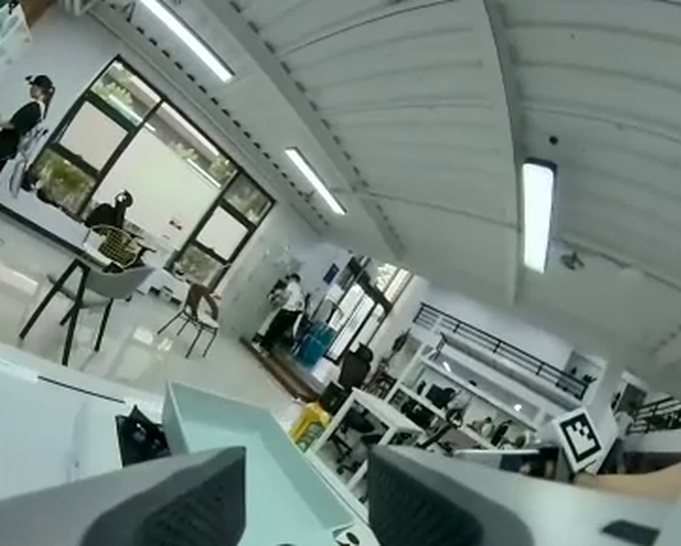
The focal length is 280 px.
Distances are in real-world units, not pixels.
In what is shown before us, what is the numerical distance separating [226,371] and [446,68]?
3.39m

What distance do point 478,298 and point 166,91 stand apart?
208.39 inches

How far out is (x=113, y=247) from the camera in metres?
2.60

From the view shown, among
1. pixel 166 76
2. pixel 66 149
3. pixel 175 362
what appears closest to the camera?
pixel 175 362

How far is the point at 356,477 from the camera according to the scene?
2067 millimetres

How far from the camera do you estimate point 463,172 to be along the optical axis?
247.6 cm

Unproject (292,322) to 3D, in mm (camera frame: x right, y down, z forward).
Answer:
(-745, 776, 4334)

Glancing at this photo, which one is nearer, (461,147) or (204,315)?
(461,147)

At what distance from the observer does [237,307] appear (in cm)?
424.4

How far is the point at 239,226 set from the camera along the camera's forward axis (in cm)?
436.5

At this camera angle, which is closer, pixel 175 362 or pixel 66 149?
pixel 175 362

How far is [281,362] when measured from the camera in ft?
13.22

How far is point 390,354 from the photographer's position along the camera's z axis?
12.363 ft

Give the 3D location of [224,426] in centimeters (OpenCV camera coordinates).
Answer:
(-13.6, 18.2, 28.9)

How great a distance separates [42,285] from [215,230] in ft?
8.73

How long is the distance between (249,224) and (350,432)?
134.24 inches

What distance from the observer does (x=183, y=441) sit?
0.18 meters

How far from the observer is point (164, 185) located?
145.45 inches

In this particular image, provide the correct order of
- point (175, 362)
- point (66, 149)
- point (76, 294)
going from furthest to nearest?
point (66, 149), point (175, 362), point (76, 294)

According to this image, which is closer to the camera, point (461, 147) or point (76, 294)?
point (76, 294)

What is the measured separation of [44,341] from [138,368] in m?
0.72

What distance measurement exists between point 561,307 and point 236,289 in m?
4.43

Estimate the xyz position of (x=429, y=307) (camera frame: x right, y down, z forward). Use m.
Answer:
(1.353, 0.506, 4.226)
